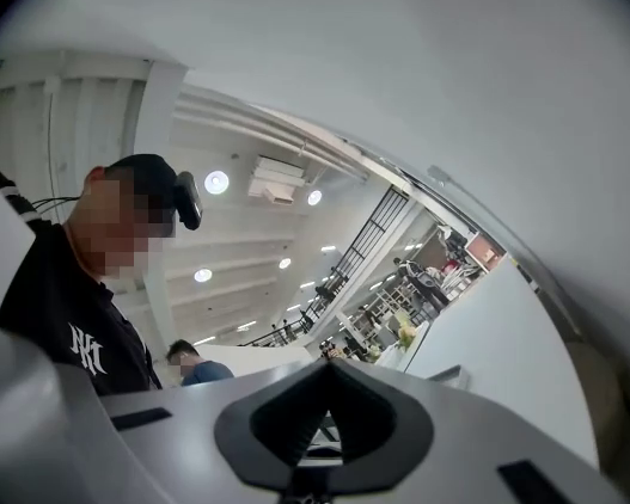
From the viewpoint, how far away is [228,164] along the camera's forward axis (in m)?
3.710

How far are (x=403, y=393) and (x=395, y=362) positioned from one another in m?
1.041

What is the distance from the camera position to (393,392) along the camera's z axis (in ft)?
0.183

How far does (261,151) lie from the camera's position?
12.820 feet

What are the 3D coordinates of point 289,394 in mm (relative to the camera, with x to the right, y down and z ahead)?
(-12, 61, 64)

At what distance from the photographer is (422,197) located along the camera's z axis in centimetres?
382.1

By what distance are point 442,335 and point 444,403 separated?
876mm

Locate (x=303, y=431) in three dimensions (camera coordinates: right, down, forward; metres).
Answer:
(-0.008, 0.091, 0.067)

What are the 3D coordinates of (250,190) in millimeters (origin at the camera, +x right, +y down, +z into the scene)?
(-1563, -1499, 4218)

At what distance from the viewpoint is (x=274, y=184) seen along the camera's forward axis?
4504 mm

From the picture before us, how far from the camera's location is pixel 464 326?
533 millimetres

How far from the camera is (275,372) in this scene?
7.9cm

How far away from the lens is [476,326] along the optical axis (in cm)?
44.8

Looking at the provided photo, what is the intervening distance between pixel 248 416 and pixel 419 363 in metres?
0.821

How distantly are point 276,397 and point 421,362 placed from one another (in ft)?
2.608

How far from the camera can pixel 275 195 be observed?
442.6 cm
